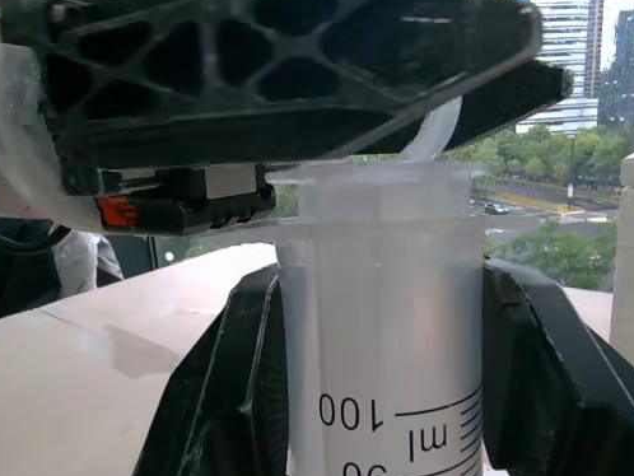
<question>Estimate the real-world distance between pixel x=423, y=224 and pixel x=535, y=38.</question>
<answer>2.9 cm</answer>
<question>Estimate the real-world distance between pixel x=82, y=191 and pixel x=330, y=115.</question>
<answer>6.6 cm</answer>
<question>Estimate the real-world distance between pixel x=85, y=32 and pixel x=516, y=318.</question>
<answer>7.8 cm</answer>
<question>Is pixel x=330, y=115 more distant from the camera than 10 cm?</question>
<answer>No</answer>
